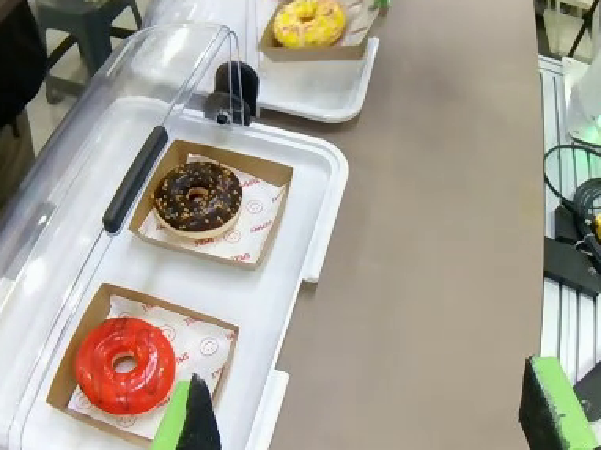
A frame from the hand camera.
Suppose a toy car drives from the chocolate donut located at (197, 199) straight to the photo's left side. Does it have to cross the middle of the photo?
no
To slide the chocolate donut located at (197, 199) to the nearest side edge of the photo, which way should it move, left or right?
left
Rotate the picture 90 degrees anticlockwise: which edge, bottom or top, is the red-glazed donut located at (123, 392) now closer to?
bottom
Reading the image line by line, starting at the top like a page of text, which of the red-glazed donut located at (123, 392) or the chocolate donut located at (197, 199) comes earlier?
the chocolate donut
